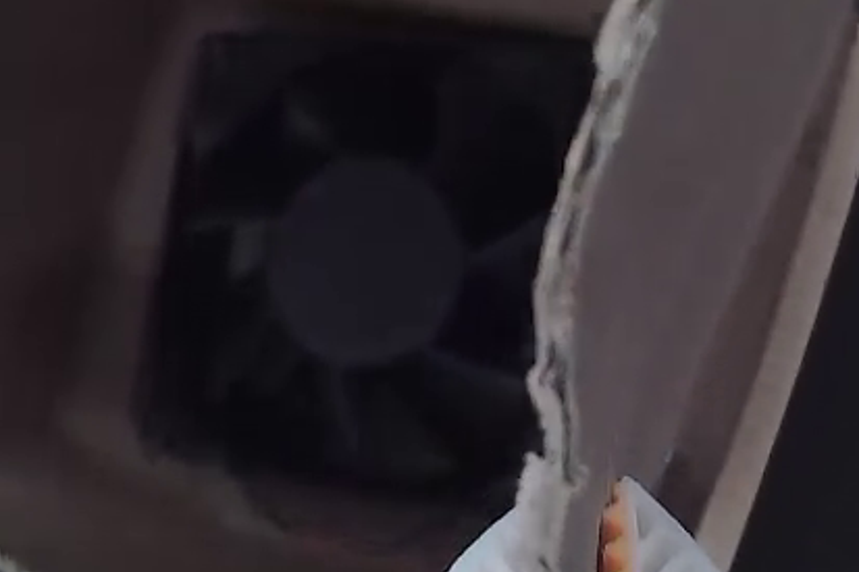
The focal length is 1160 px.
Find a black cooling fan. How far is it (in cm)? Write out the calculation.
Pixel: (362, 261)
Edges: (325, 480), (395, 36)
Size in pixels = sqrt((395 - 325)^2 + (480 - 36)^2) = 449 px
Real size: about 9.6 cm
Distance from the camera = focal length * real size / size in pixels = 1160 * 9.6 / 449 = 24.8 cm
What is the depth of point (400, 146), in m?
0.23
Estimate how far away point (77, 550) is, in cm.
20.9
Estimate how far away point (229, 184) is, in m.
0.24
